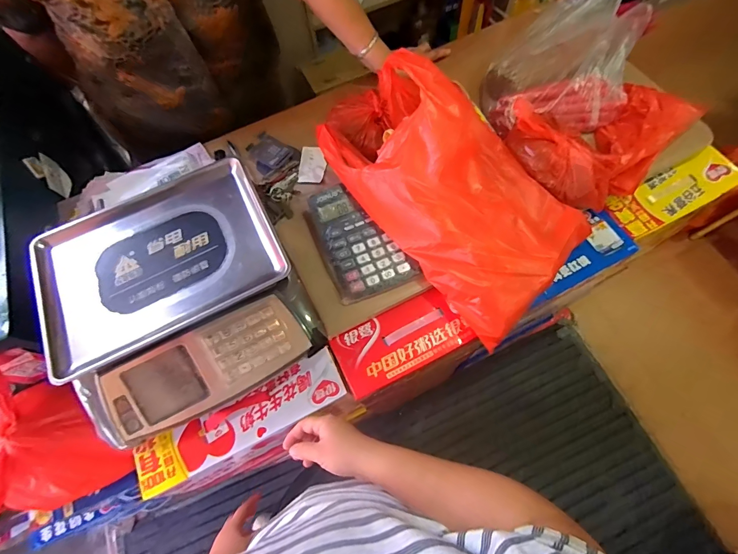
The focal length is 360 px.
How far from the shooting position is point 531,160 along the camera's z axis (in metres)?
0.583

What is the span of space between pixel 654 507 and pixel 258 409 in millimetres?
1312

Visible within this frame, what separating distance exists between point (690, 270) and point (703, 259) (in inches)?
2.47

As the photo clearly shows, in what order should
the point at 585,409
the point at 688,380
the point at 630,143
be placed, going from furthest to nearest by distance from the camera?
the point at 688,380 > the point at 585,409 > the point at 630,143

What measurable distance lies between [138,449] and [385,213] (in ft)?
1.768

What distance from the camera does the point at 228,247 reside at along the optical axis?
531 millimetres

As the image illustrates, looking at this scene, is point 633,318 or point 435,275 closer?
point 435,275

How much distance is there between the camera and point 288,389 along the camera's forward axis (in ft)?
1.895

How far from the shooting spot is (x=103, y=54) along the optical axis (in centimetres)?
56.8

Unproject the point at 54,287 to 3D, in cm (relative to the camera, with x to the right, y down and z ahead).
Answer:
(-44.5, 1.5, 50.6)

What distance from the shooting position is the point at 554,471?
47.18 inches

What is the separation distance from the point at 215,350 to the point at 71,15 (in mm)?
532

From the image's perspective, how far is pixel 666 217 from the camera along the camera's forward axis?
2.129ft

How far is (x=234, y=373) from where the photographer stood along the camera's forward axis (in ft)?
1.698

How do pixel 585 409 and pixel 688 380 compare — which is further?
pixel 688 380

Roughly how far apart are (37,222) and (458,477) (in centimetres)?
80.2

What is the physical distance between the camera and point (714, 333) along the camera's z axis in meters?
1.402

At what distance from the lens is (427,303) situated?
0.614m

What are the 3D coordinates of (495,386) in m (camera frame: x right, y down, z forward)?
(0.465, 0.401, 1.310)

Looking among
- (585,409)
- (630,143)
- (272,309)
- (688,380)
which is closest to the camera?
(272,309)

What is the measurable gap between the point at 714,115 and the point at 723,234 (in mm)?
873

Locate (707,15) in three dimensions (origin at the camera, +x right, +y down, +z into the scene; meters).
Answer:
(1.707, -1.321, 1.802)

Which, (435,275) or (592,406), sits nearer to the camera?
(435,275)
